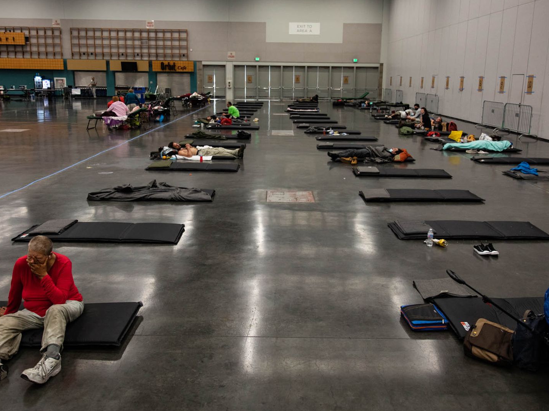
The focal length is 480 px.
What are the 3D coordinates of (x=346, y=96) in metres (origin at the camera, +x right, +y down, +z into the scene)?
(5.72, -8.62, 38.02)

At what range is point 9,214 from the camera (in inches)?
283

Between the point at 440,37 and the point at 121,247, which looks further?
the point at 440,37

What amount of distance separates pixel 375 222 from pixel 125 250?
344 cm

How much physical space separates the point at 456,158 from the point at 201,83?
91.7 ft

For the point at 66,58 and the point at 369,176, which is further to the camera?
the point at 66,58

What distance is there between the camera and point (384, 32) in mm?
36547

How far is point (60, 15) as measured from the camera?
118 ft

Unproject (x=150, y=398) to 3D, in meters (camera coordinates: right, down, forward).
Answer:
(-0.80, 1.25, 3.14)

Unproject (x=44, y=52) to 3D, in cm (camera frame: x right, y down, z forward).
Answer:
(-1698, -1135, 3604)

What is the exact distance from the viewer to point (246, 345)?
3760 millimetres

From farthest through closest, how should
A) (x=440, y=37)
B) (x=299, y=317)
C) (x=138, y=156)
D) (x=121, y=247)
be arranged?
(x=440, y=37) > (x=138, y=156) > (x=121, y=247) > (x=299, y=317)

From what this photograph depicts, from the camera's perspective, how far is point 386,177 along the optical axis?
10.0 m

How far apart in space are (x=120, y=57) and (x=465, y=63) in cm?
2566

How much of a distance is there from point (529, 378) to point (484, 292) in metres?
1.38

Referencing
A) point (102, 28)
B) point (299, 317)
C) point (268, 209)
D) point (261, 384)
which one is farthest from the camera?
point (102, 28)

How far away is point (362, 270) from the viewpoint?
5211 mm

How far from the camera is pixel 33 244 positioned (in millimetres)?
3593

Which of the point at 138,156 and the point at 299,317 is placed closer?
the point at 299,317

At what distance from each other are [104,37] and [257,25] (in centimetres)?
1149

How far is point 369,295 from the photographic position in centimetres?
463

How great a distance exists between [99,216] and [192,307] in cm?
337

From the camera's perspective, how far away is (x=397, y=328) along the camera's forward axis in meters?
4.04
